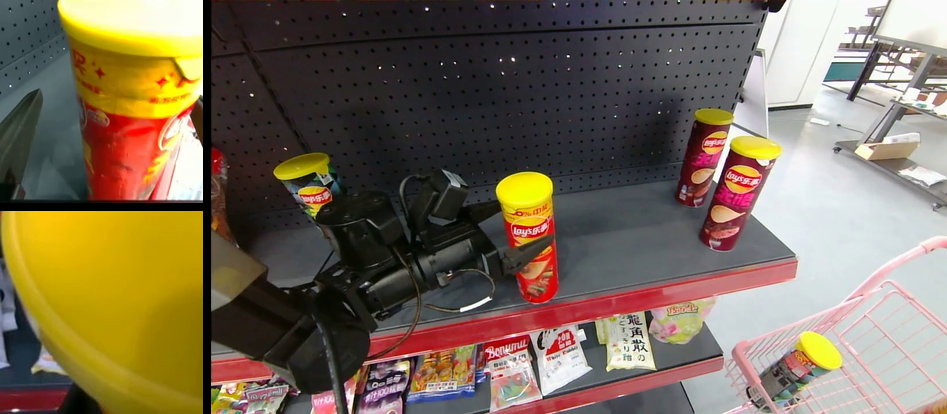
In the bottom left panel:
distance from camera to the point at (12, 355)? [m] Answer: around 0.759 meters
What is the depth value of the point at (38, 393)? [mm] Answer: around 718 millimeters
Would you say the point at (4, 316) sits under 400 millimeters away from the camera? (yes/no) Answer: no
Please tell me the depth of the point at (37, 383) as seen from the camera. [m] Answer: around 0.722 meters
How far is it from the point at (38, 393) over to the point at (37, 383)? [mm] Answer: around 17 millimeters
